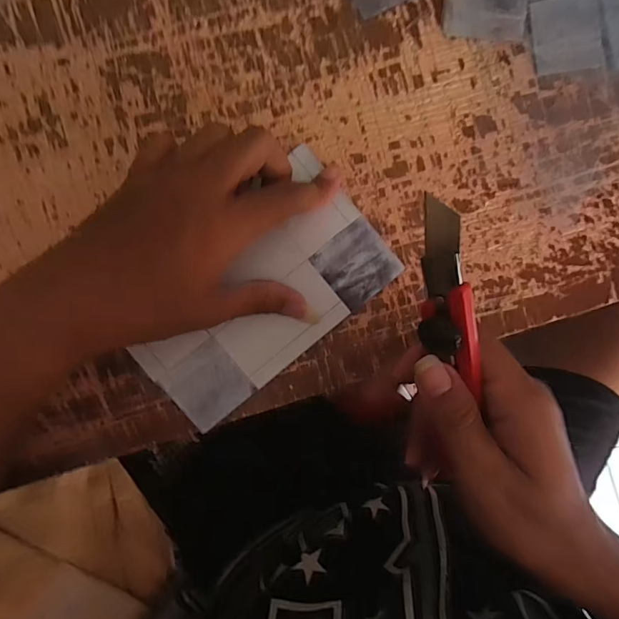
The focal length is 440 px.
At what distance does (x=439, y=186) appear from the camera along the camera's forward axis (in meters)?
0.287

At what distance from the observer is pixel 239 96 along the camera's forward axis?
0.290 m

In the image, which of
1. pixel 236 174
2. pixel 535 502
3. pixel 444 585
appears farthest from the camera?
pixel 444 585

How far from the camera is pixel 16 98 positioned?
0.289 meters

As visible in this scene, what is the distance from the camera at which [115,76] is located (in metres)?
0.289

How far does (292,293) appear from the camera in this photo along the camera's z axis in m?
0.273

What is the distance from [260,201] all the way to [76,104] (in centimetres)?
15.1

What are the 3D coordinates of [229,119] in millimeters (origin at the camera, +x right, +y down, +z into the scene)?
(-52, -125, 290)

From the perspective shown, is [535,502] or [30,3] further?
[30,3]

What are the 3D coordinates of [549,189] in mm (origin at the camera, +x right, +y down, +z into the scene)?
(162, -81, 286)

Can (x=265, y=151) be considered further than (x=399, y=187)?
No

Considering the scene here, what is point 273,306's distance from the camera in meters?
0.269

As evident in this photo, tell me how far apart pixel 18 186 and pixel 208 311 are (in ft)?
0.534

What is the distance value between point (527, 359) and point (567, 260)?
1.215ft

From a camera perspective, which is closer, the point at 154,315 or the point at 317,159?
the point at 154,315

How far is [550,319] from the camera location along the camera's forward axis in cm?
28.9

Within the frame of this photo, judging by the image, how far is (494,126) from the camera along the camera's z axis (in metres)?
0.287

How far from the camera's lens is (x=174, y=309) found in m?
0.226

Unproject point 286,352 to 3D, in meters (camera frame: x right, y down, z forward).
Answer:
(-0.014, 0.028, 0.288)

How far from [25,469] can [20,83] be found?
0.806 ft

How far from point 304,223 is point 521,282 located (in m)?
0.151

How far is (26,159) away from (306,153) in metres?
0.181

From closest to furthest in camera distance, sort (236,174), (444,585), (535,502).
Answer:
(535,502), (236,174), (444,585)
